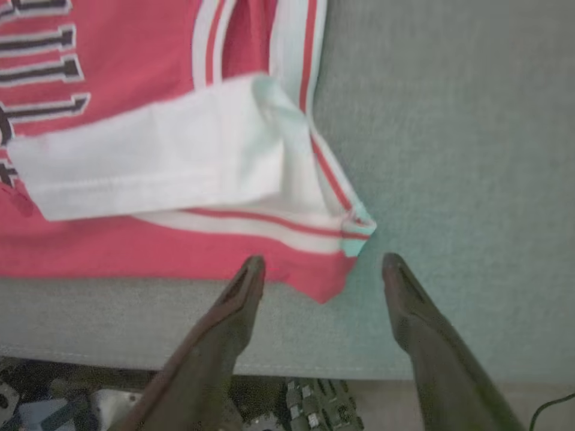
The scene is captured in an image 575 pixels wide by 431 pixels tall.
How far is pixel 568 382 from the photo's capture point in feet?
0.400

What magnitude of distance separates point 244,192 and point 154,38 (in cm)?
8.4

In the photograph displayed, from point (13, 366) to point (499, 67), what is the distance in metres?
0.347

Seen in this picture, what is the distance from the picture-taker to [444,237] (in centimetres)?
13.1

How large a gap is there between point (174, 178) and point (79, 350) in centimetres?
14.4

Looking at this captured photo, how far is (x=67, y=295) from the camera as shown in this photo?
0.181 m

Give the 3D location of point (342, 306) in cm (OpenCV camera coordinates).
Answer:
(2.8, 4.7, 14.7)

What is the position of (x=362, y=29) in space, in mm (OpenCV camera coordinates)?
(32, -80, 129)

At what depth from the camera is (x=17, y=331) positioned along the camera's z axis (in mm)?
199

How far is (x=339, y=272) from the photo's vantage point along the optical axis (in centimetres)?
13.1

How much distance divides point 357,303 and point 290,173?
75 millimetres

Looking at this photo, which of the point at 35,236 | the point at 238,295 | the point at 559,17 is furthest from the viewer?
the point at 35,236

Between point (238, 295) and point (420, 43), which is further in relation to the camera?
point (420, 43)

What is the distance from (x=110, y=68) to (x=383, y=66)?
125 millimetres

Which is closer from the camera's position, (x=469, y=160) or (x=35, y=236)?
(x=469, y=160)

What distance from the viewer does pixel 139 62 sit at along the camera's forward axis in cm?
14.5

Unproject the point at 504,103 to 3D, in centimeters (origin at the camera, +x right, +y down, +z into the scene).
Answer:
(9.3, -4.9, 12.0)

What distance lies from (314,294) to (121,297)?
113 millimetres

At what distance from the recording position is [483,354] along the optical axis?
0.430 feet

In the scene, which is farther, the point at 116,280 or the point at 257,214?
the point at 116,280

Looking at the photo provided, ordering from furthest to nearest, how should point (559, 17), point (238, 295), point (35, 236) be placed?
1. point (35, 236)
2. point (559, 17)
3. point (238, 295)

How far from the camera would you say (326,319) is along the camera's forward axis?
0.493 ft

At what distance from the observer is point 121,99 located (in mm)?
147
